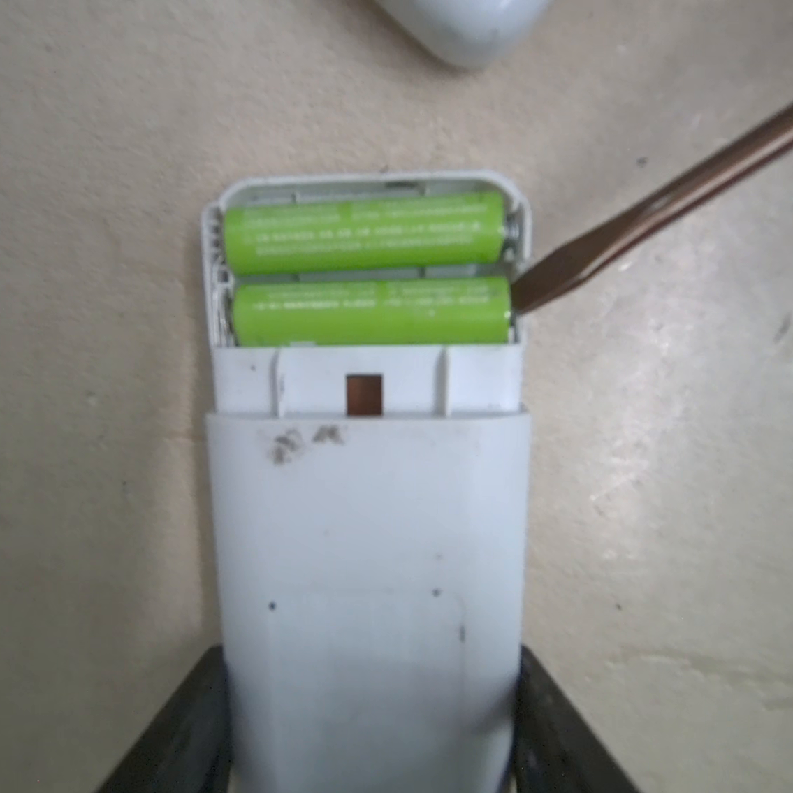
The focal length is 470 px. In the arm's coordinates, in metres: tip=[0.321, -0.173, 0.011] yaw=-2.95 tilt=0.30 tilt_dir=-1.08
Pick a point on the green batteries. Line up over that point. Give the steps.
Green batteries: pixel (368, 313)
Where the gripper would land: (362, 676)
Offset right in the picture ≈ 0.002 m
Offset up in the picture ≈ 0.067 m
Picture right, in the arm's axes = (cos(yaw), sin(yaw)) = (cos(-2.95), sin(-2.95)) = (-0.982, -0.190)
Picture up, in the arm's axes = (-sin(yaw), cos(yaw)) = (0.190, -0.982)
Move = offset right × picture right + offset up × picture up = 0.002 × (-0.982, -0.190) + 0.067 × (0.190, -0.982) = (0.011, -0.066) m
New position = tip + move = (0.321, -0.173) + (0.011, -0.066) = (0.332, -0.239) m
Distance to move = √(0.011² + (-0.066)²) = 0.067 m
Lined up to begin with (within 0.02 m)? 0.067 ≥ 0.02, so no
